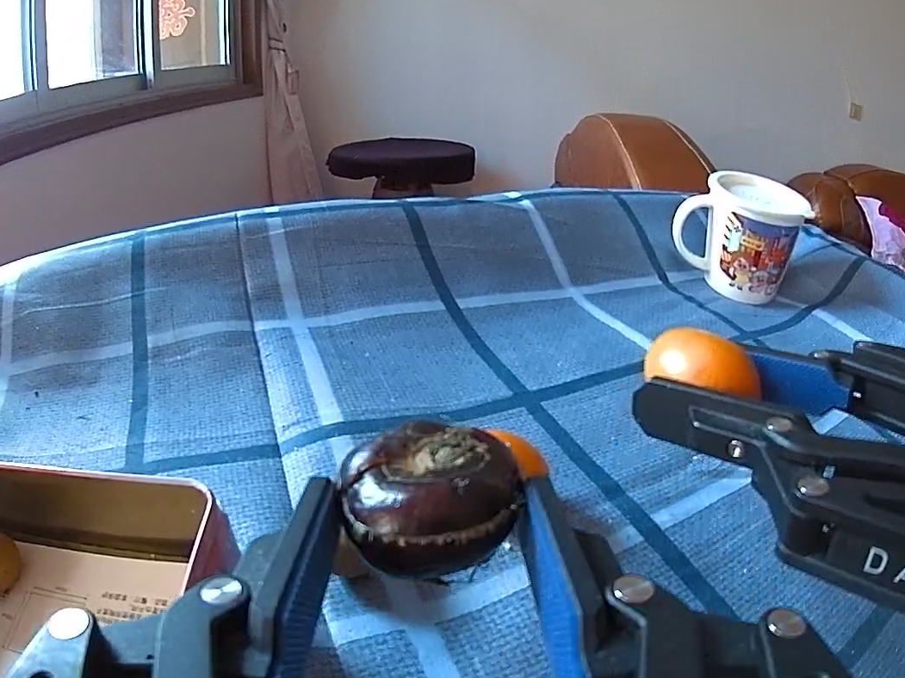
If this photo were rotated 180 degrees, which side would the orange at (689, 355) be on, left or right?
left
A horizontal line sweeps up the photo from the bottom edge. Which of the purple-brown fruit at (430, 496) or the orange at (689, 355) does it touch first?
the purple-brown fruit
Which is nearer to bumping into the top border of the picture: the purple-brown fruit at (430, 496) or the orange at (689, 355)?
the orange
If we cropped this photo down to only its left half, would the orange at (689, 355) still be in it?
no
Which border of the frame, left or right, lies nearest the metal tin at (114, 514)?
left
